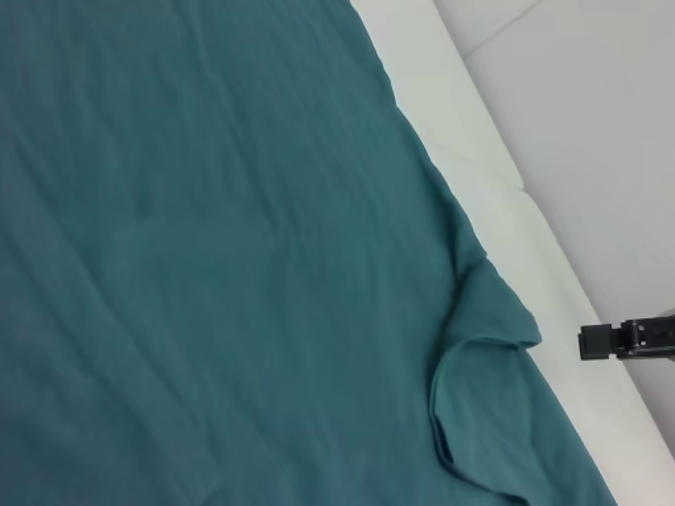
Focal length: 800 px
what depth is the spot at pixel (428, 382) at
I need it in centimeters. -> 43.9
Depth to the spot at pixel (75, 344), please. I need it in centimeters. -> 25.7
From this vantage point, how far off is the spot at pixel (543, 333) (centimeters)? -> 64.5
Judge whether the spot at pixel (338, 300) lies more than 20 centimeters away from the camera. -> Yes
